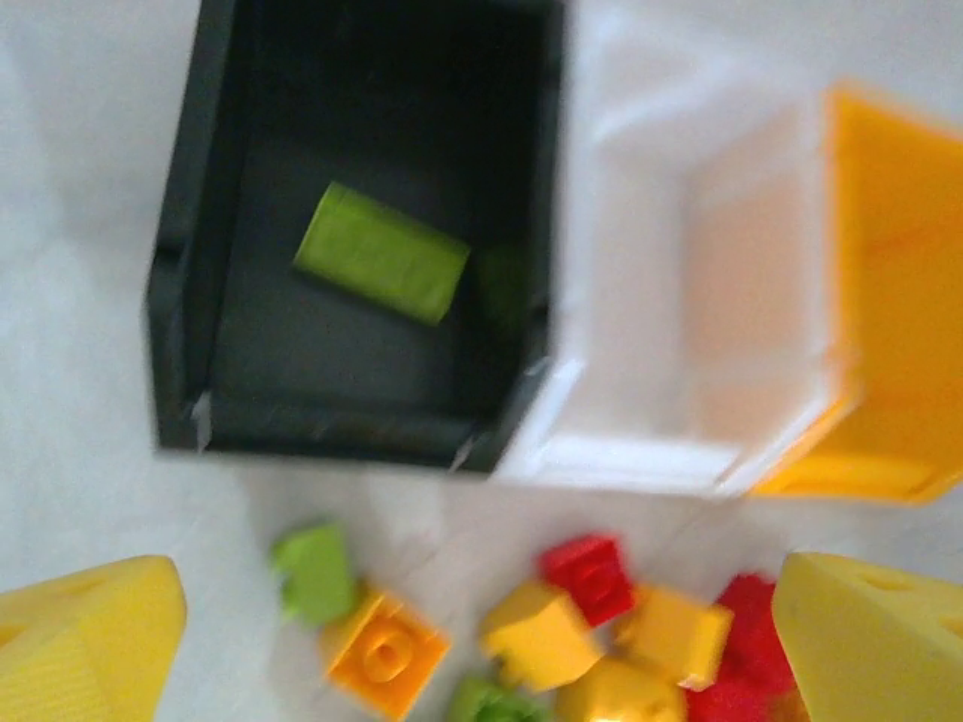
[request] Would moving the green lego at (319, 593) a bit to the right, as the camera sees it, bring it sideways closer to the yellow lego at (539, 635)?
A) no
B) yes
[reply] B
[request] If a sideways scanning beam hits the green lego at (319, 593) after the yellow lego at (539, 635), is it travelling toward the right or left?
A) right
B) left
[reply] B
